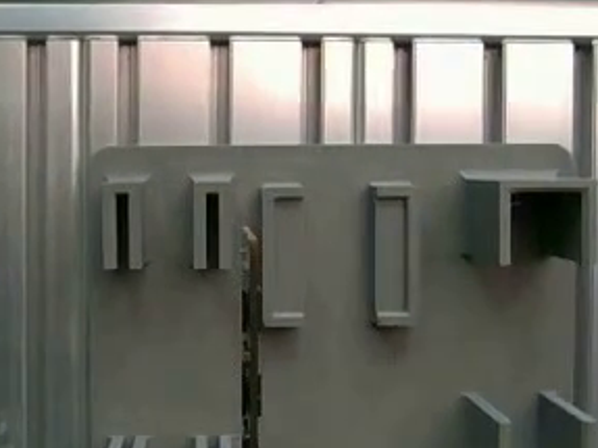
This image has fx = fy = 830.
How long would a straight line from pixel x=163, y=30 to the grey holder plate at x=365, y=380 be, in centimetres? Return JSON.
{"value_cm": 17.3}
How long would a straight line from pixel x=132, y=386 to pixel x=236, y=51 be, in centimetres? Return JSON.
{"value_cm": 15.1}
How long would a straight line from pixel x=378, y=69 to pixel x=169, y=5 be, in centimetres? Return JSON.
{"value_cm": 9.4}
How long would a straight line from pixel x=207, y=340 to pixel x=355, y=253 be, in centimetres? Return JSON.
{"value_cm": 7.3}
How far away does the grey holder plate at x=365, y=380 sit from the point where this was shot, in centimetres? Return JSON.
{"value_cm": 36.3}
From the camera, how far is pixel x=132, y=386, in centimetres? Return JSON.
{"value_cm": 35.1}
